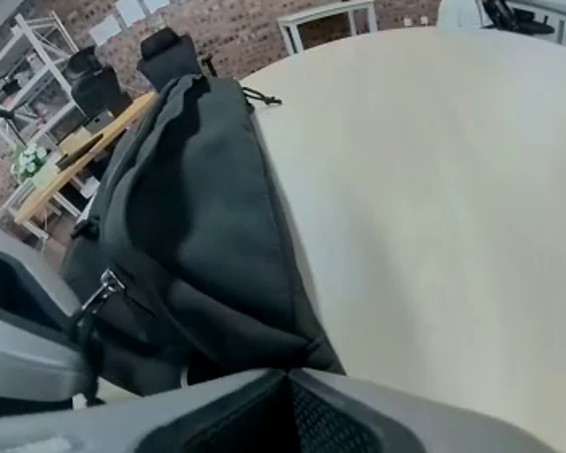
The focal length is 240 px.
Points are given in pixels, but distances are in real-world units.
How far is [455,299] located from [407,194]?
0.09 meters

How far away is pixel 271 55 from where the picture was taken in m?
2.40

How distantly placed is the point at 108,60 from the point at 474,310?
3.32 m

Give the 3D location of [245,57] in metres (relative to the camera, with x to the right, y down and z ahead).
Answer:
(-0.404, -1.821, 2.357)

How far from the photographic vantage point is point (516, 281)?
10.2cm

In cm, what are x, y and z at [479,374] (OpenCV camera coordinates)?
(9.6, 7.0, 8.5)

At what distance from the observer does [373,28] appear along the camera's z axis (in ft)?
6.14

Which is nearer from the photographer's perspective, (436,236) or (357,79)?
(436,236)

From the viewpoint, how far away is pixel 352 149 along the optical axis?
0.23m

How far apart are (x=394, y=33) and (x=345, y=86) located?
368 millimetres

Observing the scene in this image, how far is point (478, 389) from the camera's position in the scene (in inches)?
3.20

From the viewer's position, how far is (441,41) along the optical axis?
0.38 meters

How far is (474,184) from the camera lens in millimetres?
155

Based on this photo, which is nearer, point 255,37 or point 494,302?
point 494,302

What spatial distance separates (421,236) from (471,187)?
64 millimetres

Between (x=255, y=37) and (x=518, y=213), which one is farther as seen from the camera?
(x=255, y=37)

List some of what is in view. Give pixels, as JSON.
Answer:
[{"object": "bag", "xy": [199, 220]}]

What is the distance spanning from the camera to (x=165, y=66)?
1787 mm
